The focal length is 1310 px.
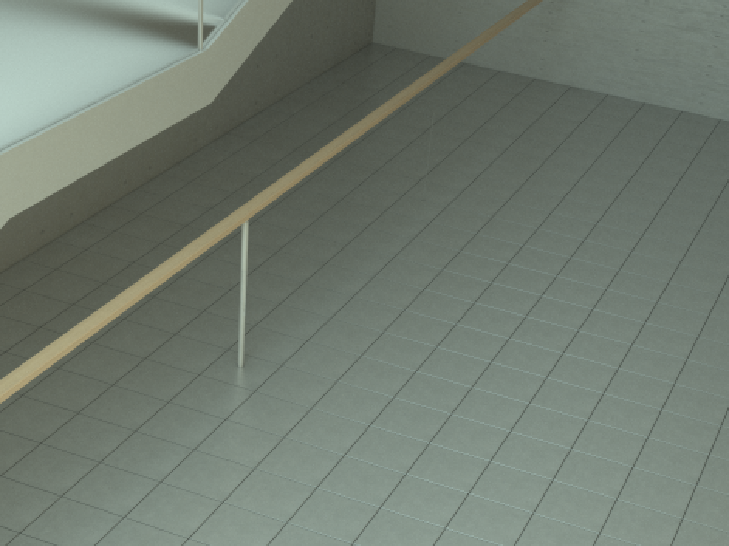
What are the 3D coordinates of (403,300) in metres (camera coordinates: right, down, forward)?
(0.23, 0.17, 7.97)

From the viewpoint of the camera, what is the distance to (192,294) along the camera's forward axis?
25.6ft

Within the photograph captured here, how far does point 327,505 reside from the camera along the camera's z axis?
19.6 feet

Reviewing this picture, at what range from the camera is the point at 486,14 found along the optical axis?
12065 millimetres

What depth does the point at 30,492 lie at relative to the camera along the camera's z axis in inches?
231

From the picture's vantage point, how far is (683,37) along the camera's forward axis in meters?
11.5

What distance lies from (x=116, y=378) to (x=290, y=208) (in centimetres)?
252

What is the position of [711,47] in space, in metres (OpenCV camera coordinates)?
(2.80, -1.74, 11.41)

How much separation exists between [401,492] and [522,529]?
60cm

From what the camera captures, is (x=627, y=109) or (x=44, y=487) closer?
(x=44, y=487)

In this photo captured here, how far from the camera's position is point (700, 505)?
6264 millimetres

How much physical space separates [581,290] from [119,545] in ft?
12.4

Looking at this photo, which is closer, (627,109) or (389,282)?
(389,282)

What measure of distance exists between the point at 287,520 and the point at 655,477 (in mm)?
1891

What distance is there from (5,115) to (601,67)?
7.67 metres

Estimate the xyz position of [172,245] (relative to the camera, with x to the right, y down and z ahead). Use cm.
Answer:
(-118, -15, 838)

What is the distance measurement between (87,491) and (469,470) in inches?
71.7

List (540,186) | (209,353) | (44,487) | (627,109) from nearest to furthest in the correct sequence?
(44,487) → (209,353) → (540,186) → (627,109)

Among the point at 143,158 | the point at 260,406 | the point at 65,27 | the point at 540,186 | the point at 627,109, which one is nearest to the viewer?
the point at 65,27

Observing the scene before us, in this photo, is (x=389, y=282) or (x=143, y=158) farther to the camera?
(x=143, y=158)

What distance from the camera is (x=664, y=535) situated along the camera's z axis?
236 inches

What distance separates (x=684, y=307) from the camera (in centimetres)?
825

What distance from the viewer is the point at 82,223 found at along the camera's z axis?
28.0 feet
